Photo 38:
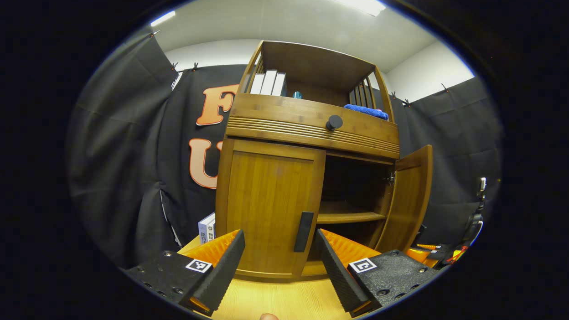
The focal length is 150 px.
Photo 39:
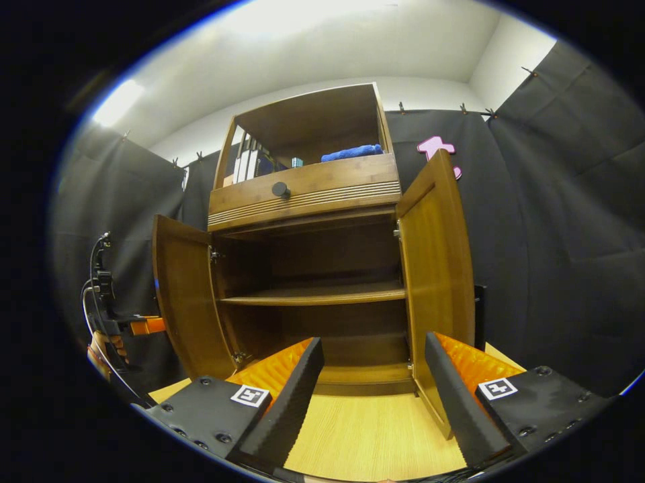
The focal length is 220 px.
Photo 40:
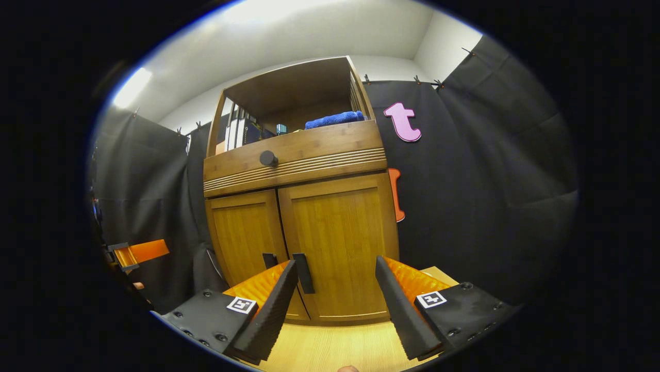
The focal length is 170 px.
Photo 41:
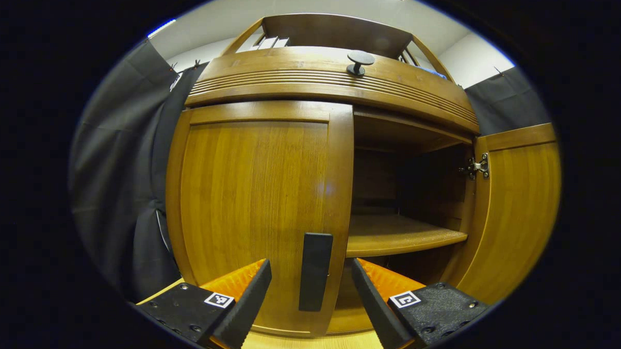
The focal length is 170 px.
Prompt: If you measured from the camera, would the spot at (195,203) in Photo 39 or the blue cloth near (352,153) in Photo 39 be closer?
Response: blue cloth near (352,153) in Photo 39

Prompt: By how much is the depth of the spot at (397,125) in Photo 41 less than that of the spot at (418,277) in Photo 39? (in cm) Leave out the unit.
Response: 14.6

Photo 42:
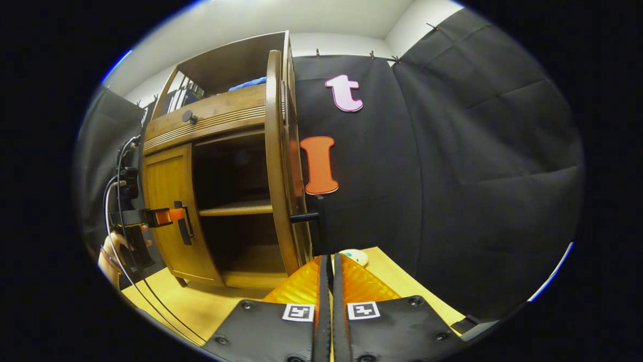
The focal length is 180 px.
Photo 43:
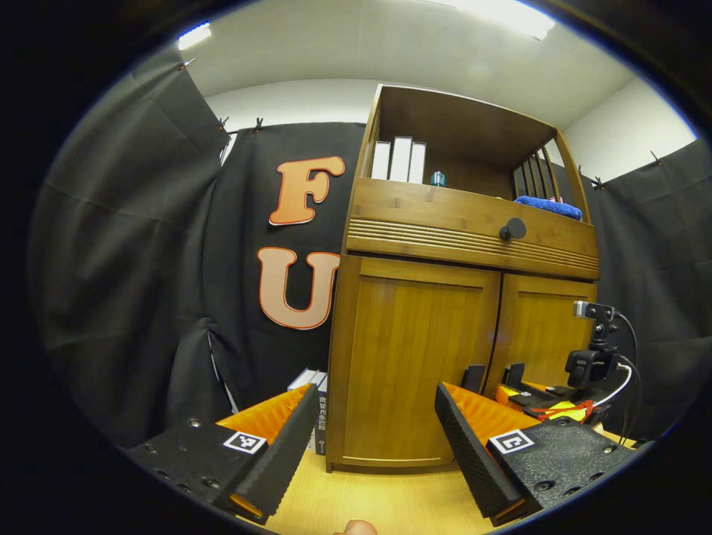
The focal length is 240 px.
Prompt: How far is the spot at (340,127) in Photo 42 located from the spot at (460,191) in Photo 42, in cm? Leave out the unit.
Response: 74.0

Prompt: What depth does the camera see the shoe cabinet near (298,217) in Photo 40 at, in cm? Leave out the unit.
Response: 40.2

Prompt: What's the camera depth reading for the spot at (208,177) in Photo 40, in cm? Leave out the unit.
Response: 42.3

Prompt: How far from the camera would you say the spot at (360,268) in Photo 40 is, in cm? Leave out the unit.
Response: 37.8

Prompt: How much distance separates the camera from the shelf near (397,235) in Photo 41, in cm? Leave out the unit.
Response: 26.5

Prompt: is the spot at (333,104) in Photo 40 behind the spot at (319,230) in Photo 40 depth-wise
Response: yes

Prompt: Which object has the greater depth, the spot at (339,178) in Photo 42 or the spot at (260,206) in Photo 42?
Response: spot at (339,178) in Photo 42

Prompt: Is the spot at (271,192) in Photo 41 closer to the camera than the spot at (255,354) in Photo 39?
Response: yes

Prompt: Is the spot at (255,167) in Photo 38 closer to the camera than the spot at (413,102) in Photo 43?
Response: yes

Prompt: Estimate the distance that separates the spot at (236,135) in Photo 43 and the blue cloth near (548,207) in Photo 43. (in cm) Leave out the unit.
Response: 131.0

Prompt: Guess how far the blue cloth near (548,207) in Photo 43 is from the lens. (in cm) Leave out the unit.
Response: 38.8

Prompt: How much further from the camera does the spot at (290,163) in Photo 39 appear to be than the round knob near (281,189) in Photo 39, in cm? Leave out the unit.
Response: 51.2

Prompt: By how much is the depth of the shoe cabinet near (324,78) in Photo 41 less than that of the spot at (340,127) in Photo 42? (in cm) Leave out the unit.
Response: 70.7

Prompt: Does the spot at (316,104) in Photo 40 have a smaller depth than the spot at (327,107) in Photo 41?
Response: no

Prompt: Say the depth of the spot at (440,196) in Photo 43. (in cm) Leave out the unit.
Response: 39.1

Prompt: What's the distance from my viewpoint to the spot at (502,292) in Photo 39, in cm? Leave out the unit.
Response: 73.1

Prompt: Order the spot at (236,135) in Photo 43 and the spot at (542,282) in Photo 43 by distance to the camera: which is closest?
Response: spot at (542,282) in Photo 43

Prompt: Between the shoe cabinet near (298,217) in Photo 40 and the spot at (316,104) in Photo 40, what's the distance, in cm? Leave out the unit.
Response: 80.1

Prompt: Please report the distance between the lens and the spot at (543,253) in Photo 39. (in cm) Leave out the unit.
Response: 58.0

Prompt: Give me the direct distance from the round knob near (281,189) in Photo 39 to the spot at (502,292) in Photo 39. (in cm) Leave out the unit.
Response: 105.8

